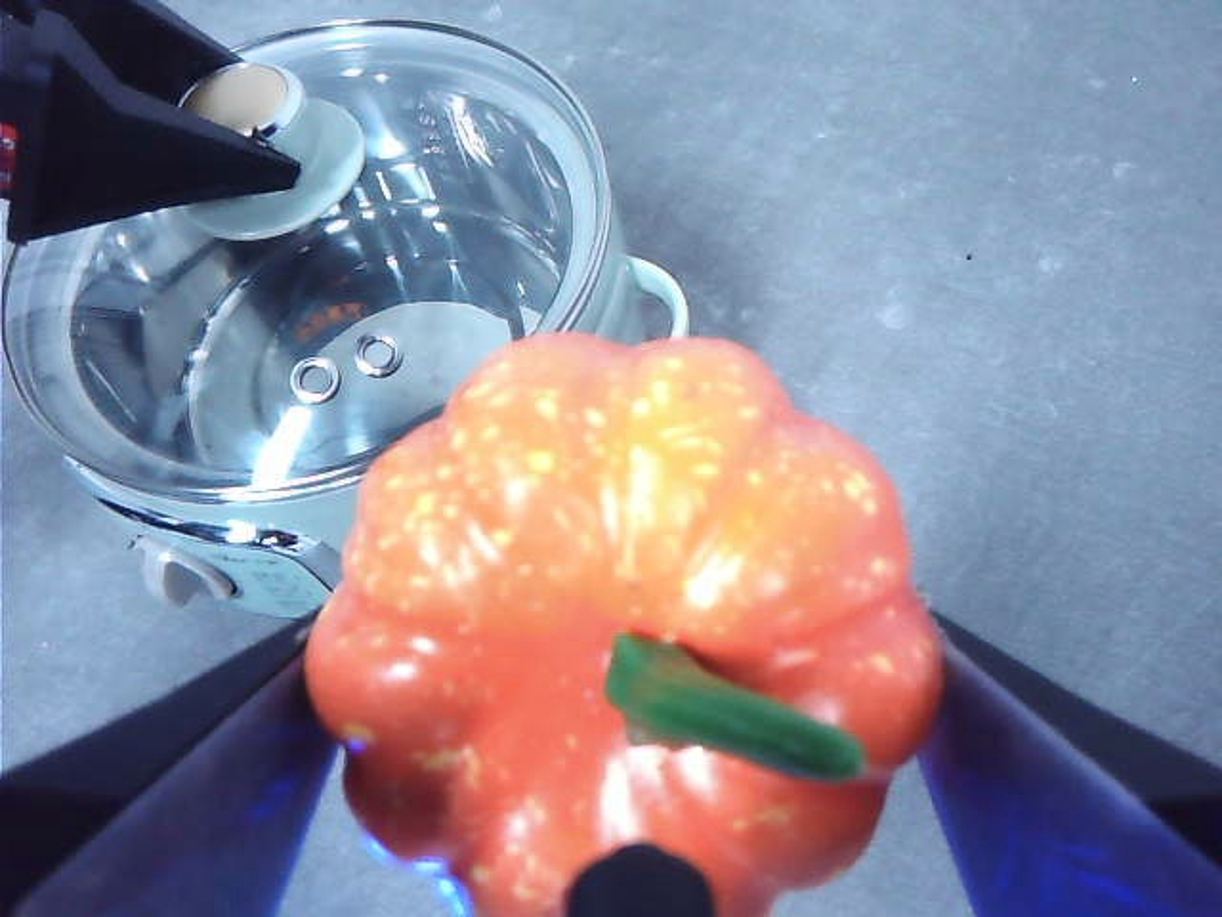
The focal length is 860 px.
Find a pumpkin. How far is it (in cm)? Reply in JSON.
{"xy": [611, 554], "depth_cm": 8.8}
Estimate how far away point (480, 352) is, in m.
0.445
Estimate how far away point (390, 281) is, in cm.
46.4
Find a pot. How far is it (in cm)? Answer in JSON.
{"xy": [289, 251], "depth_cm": 43.8}
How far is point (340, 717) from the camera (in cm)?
9.0
